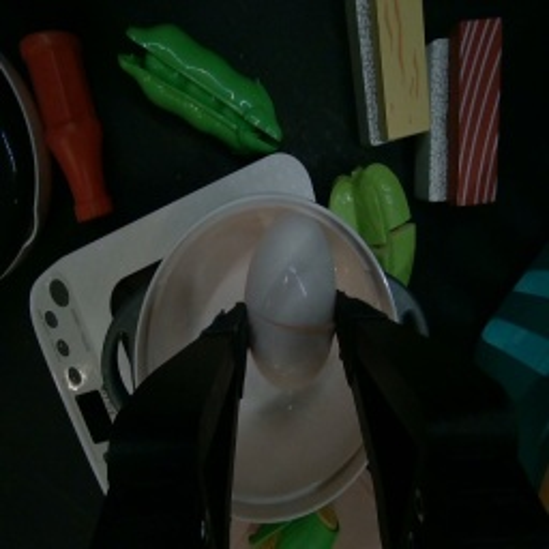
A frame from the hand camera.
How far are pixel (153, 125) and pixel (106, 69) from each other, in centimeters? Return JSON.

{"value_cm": 4.0}

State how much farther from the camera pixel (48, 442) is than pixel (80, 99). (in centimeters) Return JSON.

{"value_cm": 5.6}

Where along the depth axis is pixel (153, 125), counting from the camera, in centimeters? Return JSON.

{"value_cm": 23.0}

